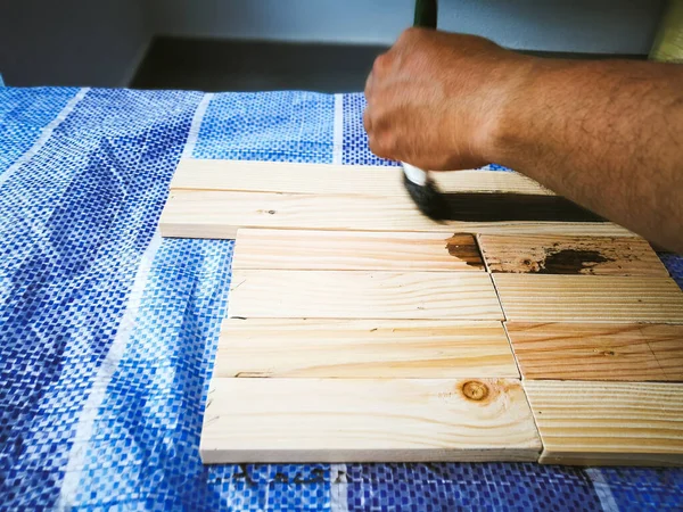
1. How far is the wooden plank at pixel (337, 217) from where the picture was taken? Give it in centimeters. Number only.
63.9
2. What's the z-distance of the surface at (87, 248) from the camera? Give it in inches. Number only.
24.8
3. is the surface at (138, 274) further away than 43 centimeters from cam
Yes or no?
Yes.
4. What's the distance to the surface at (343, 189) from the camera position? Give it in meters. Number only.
0.672
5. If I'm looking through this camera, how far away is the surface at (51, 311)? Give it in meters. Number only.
0.571
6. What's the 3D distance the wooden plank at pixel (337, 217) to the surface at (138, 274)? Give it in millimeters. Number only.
184
